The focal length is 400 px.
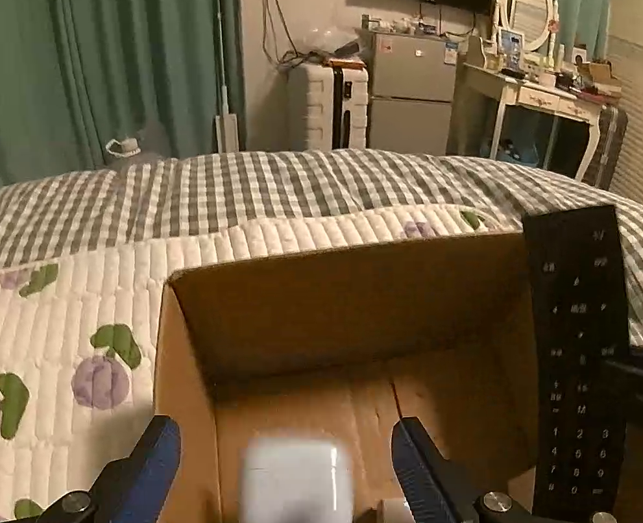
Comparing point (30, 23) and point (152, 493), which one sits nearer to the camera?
point (152, 493)

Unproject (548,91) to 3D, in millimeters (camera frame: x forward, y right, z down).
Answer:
(1545, 1074, -837)

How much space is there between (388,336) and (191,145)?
6.396ft

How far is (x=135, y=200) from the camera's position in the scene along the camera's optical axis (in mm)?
381

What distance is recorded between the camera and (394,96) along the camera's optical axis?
1575 mm

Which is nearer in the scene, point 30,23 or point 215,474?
point 215,474

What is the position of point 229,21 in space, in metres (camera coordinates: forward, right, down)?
(1.613, -0.396, -1.155)

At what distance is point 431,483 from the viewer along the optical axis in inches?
3.05

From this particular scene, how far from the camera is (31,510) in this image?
151 millimetres

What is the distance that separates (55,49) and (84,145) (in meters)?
0.548

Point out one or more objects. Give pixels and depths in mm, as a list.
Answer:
- floral quilted bed cover (41, 344): 234 mm

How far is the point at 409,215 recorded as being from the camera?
1.231 ft

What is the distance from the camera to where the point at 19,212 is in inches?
13.61

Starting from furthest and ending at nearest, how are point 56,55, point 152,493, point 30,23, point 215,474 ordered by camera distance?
point 56,55
point 30,23
point 215,474
point 152,493

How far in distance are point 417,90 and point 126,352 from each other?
1655 millimetres

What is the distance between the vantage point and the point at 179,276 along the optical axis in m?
0.167

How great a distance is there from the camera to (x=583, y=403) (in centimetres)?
12.7

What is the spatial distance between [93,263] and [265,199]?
0.569 feet
